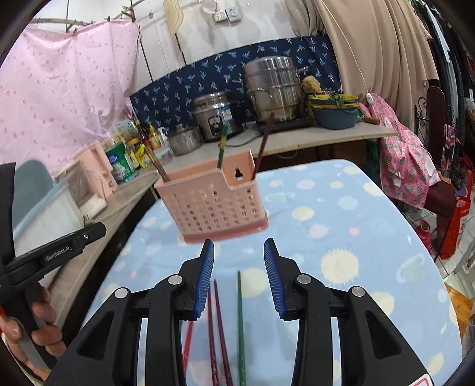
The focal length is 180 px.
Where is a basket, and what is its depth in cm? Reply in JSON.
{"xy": [211, 202], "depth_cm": 32.3}
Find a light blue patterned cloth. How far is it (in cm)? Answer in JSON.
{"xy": [332, 220], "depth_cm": 31.7}
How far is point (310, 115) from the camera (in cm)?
80.5
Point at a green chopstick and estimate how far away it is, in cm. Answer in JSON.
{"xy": [241, 349], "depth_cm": 17.6}
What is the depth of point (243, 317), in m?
0.216
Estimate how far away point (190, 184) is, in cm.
30.3
